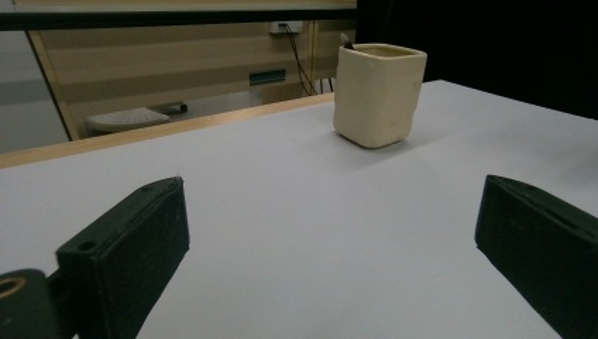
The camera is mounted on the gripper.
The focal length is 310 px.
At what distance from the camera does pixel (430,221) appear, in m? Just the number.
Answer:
0.258
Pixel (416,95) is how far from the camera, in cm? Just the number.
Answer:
35.6
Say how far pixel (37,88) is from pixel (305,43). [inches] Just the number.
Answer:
45.1
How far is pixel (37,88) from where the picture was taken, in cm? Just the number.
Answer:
106.8
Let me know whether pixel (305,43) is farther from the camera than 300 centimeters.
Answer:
no
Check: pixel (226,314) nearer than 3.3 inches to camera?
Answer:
no
